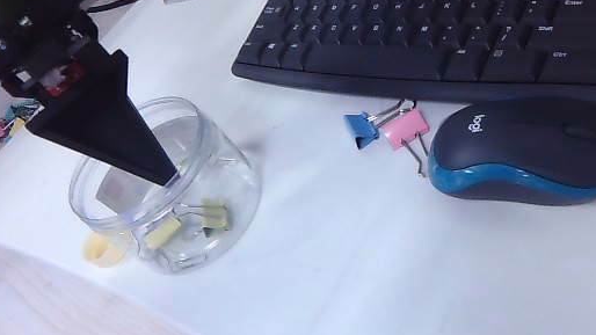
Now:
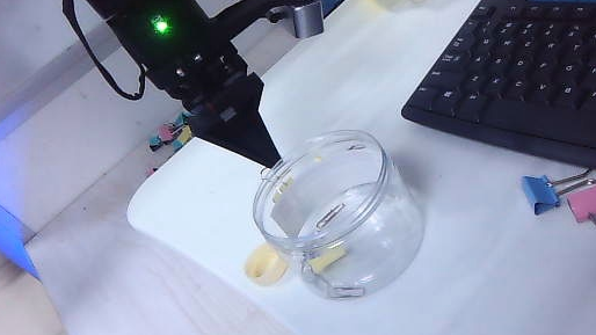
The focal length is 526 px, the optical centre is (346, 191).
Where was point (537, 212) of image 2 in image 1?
[360, 147]
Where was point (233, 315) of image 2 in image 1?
[89, 306]
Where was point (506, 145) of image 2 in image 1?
[329, 88]
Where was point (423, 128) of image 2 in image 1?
[253, 83]
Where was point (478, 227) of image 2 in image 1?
[310, 170]
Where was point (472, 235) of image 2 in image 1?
[305, 179]
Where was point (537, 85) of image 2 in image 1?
[350, 26]
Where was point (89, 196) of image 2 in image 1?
out of view
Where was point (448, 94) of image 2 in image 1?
[271, 46]
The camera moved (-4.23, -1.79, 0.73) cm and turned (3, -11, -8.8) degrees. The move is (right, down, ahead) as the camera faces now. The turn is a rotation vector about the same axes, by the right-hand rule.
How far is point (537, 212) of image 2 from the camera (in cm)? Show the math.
Same point in image 1: (360, 147)
Lens distortion: small
With the camera's turn undone = (360, 147) rotated by (-3, 11, 8.8) degrees = (467, 184)
Parallax in x = 467 − 537 = -70 px
Pixels from centre = 467 − 346 = 121 px
Depth = (focal length × move right − pixels from centre × move ahead) ÷ parallax = (526 × (-4.23) − 121 × 0.73) ÷ (-70) = (-2224.98 − 88.33) ÷ (-70) = -2313.31 ÷ (-70) = 33.0 cm
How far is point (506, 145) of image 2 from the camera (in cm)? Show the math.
Same point in image 1: (329, 88)
Lens distortion: small
With the camera's turn undone = (329, 88) rotated by (-3, 11, 8.8) degrees = (444, 121)
Parallax in x = 444 − 506 = -62 px
Pixels from centre = 444 − 346 = 98 px
Depth = (focal length × move right − pixels from centre × move ahead) ÷ parallax = (526 × (-4.23) − 98 × 0.73) ÷ (-62) = (-2224.98 − 71.54) ÷ (-62) = -2296.52 ÷ (-62) = 37.0 cm
